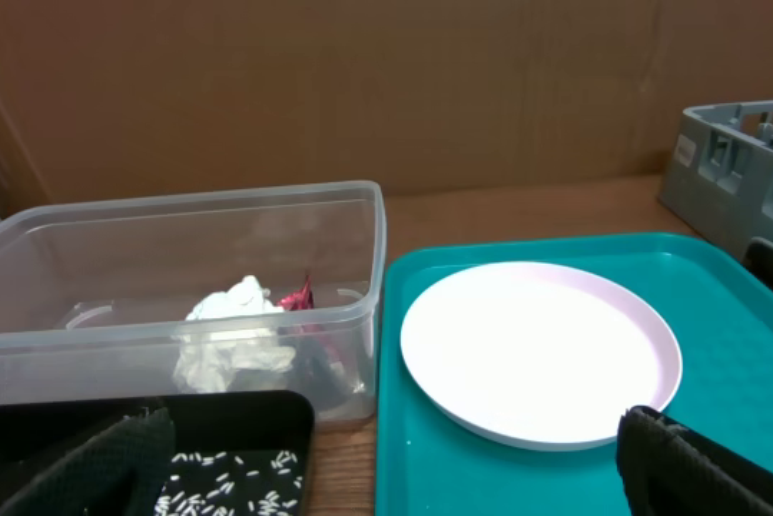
How far away along the pointing direction is the white tissue from the gripper fingertips? No need to be exact.
Answer: Approximately 0.13 meters.
fingertips—the teal tray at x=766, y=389 distance? No need to be exact.
Answer: Approximately 0.31 meters.
Relative to my fingertips, how far to the side is the white tissue? No need to be exact.
Answer: Left 0.10 meters.
